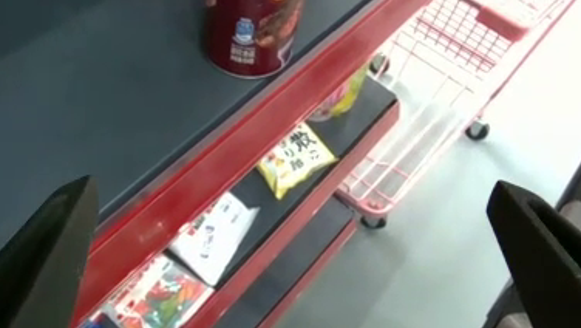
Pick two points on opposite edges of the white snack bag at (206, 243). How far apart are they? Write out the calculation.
True size ≈ 12.3 cm
Edge pixels: (191, 268), (234, 199)
Apparent size = √((234 − 191)² + (268 − 199)²) = 81 px
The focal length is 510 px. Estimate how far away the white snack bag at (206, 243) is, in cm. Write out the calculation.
Distance = focal length × true size / apparent size = 510 × 12.3 / 81 = 77.4 cm
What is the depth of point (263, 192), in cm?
79.8
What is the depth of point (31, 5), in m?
0.372
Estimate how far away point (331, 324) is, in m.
1.289
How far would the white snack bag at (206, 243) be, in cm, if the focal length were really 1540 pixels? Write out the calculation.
Distance = focal length × true size / apparent size = 1540 × 12.3 / 81 = 233.9 cm
